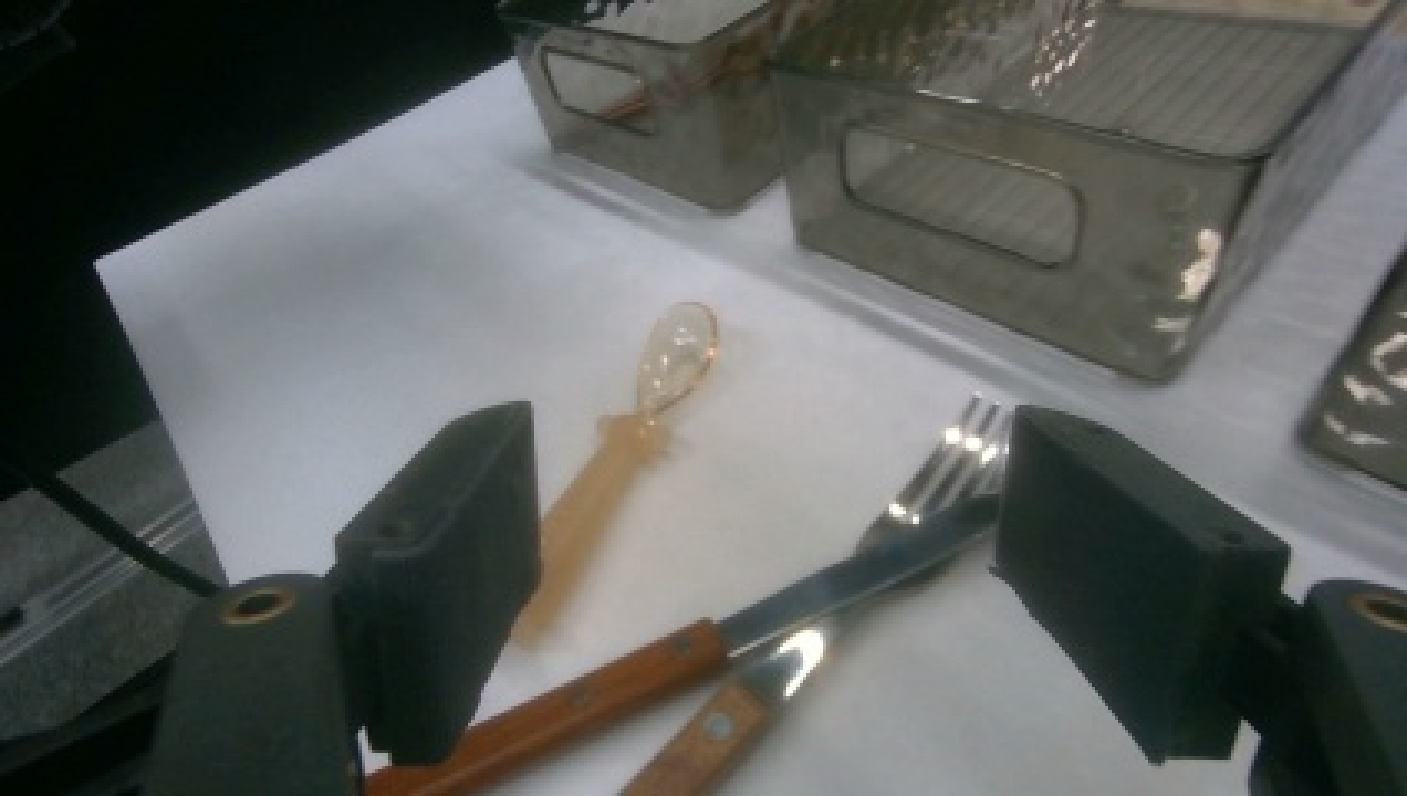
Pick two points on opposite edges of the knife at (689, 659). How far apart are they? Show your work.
True size ≈ 1.3 cm
Opposite edges: (676, 630), (700, 681)
Size in pixels = √((700 − 676)² + (681 − 630)²) = 56 px
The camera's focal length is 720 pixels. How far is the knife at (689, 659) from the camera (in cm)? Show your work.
Distance = focal length × true size ÷ size in pixels = 720 × 1.3 ÷ 56 = 16.7 cm
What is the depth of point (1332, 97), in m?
0.182
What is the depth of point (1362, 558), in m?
0.172
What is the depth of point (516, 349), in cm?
29.2
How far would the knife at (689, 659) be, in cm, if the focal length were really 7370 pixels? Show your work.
Distance = focal length × true size ÷ size in pixels = 7370 × 1.3 ÷ 56 = 171.1 cm
